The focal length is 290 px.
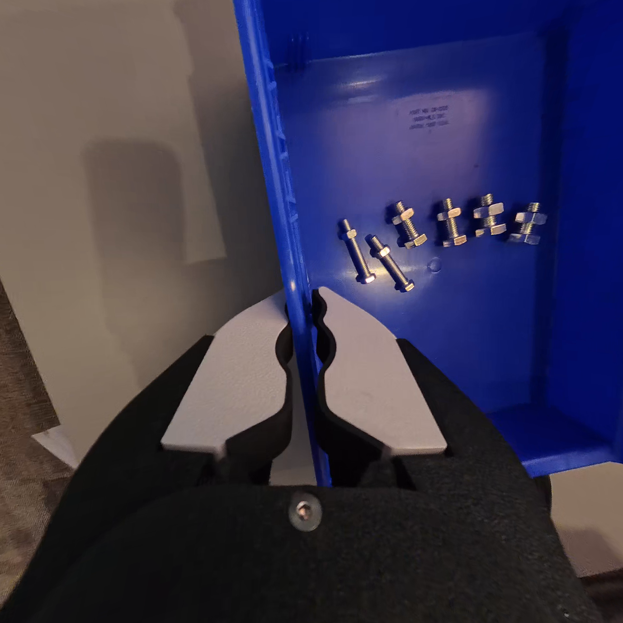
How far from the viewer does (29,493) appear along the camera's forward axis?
3.356ft

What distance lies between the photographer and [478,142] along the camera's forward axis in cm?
18.9

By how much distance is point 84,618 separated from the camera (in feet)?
0.126

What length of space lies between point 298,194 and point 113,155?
112 mm

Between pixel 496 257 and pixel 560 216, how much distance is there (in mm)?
53

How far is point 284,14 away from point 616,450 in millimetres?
329

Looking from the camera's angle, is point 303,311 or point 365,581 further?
point 303,311

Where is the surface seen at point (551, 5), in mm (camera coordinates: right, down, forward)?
(132, -169, 159)

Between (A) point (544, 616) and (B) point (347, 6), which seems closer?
(A) point (544, 616)

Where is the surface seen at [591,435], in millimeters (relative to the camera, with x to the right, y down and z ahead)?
(202, 90, 212)

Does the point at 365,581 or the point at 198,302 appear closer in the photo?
the point at 365,581

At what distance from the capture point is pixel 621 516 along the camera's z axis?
29.2 centimetres

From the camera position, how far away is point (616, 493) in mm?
283

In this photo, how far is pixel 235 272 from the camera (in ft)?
0.637

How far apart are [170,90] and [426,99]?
15.3 cm

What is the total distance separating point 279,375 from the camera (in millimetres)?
81

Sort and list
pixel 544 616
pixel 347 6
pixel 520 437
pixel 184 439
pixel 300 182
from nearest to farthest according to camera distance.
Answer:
pixel 544 616 < pixel 184 439 < pixel 347 6 < pixel 300 182 < pixel 520 437

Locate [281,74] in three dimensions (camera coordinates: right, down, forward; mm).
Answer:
(-18, -139, 168)

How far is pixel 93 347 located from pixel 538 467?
0.315m

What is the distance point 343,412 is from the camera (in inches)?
2.81

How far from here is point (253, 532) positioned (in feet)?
0.154

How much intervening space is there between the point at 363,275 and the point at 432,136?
0.321ft

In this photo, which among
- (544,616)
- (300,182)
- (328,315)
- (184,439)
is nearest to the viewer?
(544,616)
